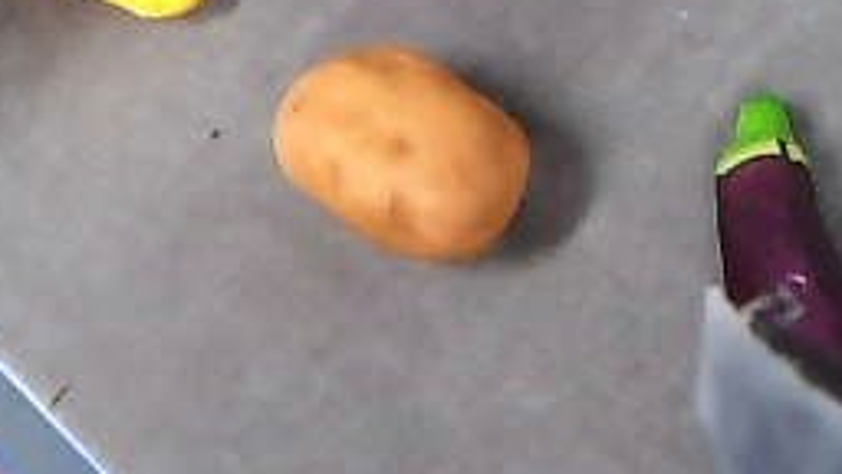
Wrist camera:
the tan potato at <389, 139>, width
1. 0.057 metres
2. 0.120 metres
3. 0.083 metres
1. 0.057 metres

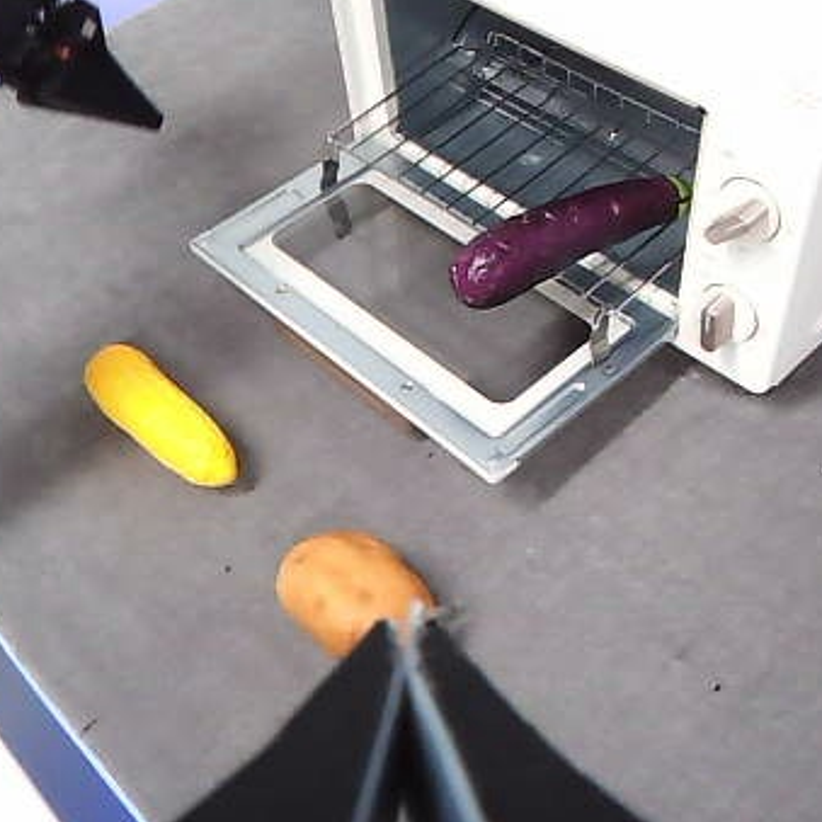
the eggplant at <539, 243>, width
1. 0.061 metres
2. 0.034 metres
2. 0.034 metres

